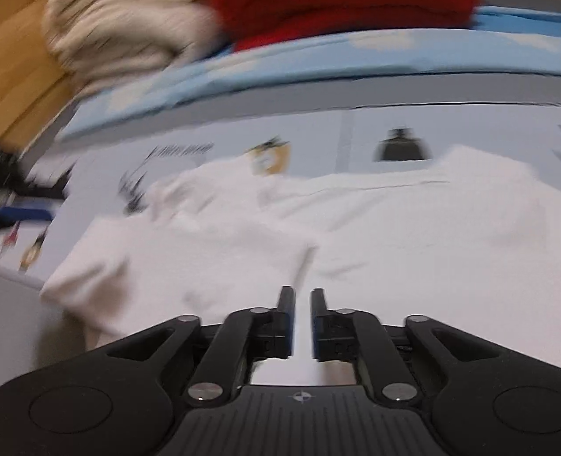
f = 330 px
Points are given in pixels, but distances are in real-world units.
Question: What's the as-the-crow-flies distance from the point at (240, 228) to the point at (372, 374)?
Answer: distance from the point at (240, 228) to the point at (372, 374) is roughly 0.282 metres

Question: the depth at the point at (493, 255)?
Answer: Measured from the camera, the point at (493, 255) is 0.237 metres away.

Question: How far off is the white garment at (395, 240) from whoever took this picture?
Answer: Looking through the camera, the white garment at (395, 240) is about 0.278 metres away.

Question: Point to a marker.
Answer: I don't see a marker.

